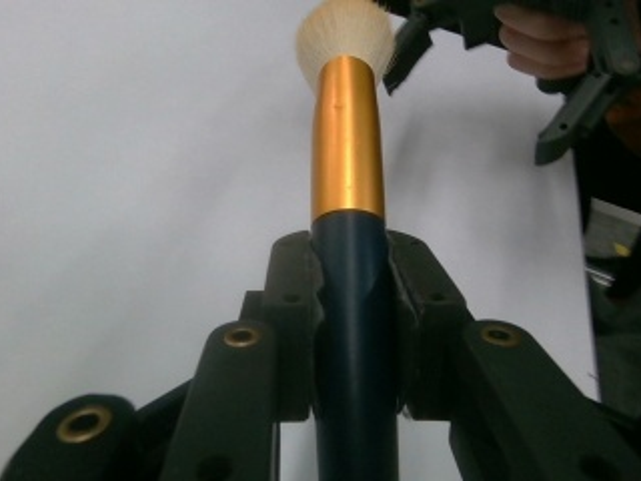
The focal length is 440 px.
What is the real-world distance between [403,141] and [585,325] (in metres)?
0.166

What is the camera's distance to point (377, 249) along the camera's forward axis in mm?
83

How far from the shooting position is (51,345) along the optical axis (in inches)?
6.27

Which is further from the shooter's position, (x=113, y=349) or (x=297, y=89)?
(x=297, y=89)

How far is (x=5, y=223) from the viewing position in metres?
0.193

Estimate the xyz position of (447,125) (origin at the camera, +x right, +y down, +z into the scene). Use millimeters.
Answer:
(101, -92, 349)

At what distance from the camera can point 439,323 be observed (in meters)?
0.068

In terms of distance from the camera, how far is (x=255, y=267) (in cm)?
20.7

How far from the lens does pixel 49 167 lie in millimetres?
224

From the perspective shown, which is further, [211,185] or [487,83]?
[487,83]

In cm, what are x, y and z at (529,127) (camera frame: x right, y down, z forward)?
(18.0, -9.8, 37.9)

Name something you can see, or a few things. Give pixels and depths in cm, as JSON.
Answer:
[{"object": "brush", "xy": [347, 151], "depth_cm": 9.1}]

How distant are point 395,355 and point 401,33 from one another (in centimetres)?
21.5

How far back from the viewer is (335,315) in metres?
0.078

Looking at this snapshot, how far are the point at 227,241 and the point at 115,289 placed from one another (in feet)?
0.186

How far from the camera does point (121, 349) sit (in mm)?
164

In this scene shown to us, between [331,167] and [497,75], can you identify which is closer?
[331,167]
